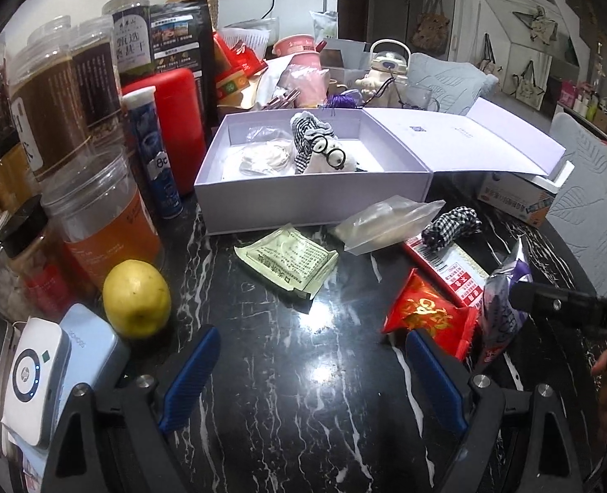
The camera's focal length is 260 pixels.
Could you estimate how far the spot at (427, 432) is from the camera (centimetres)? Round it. 12 centimetres
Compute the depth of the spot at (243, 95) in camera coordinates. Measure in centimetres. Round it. 38 centimetres
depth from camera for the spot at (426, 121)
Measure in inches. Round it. 13 inches
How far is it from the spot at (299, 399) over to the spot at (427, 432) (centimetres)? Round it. 9 centimetres
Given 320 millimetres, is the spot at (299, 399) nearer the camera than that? yes
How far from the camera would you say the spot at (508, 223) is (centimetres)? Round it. 26 centimetres
